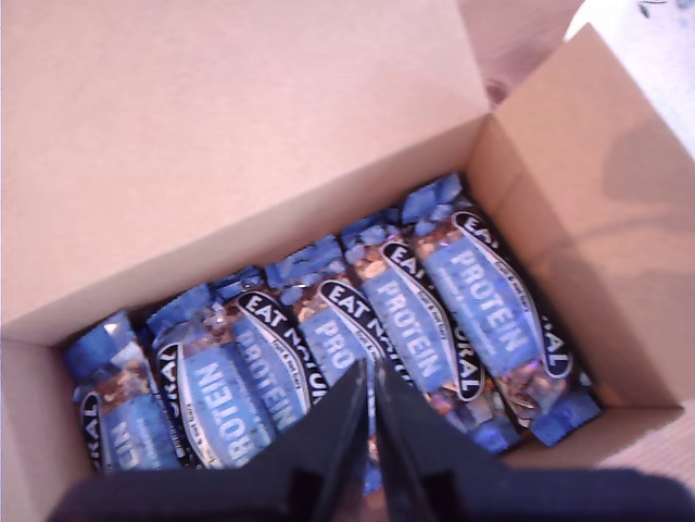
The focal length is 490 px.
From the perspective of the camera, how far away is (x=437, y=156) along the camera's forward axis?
0.777 feet

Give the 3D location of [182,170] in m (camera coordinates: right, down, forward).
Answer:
(-0.068, -0.038, 0.196)

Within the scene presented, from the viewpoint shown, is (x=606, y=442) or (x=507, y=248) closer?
(x=606, y=442)

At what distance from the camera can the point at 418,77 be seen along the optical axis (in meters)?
0.21

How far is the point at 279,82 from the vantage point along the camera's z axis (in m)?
0.20

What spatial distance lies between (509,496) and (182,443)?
20.5cm

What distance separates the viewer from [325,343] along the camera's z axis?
0.844 ft

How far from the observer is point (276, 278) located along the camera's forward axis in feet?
0.89

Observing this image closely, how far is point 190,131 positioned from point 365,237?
110 millimetres

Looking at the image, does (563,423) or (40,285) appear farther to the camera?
(563,423)

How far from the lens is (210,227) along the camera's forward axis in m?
0.20

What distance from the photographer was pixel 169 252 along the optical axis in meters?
0.20

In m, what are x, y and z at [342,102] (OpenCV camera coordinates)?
(-0.005, -0.068, 0.203)

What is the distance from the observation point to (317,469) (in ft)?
0.26

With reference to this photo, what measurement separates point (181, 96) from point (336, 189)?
7.3 cm

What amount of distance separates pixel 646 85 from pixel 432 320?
0.20 metres

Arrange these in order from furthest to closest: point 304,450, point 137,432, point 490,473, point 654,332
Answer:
point 137,432 → point 654,332 → point 304,450 → point 490,473

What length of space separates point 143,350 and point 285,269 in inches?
3.22

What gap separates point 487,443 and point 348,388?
0.519 feet

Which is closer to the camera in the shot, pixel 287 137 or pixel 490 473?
pixel 490 473

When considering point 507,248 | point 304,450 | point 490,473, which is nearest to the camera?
point 490,473

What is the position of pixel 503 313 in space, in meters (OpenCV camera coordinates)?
(0.071, 0.022, 0.237)

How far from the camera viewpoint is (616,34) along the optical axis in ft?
1.00
